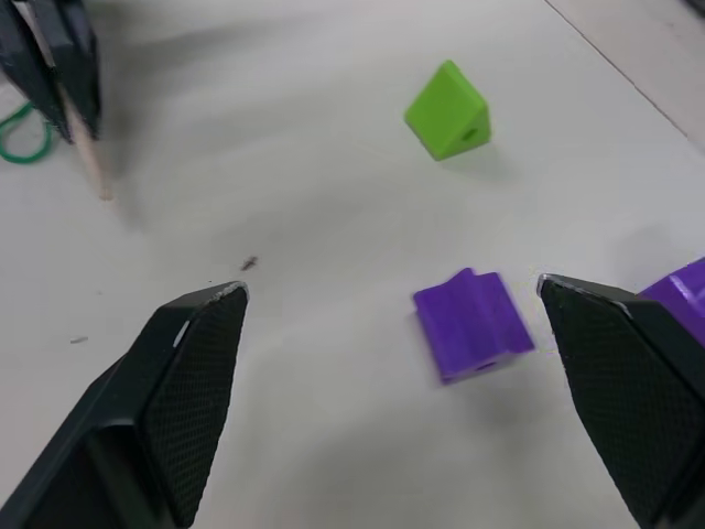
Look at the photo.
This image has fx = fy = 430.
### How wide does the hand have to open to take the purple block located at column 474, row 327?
Roughly 0.029 m.

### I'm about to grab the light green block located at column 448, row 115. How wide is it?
0.032 m wide.

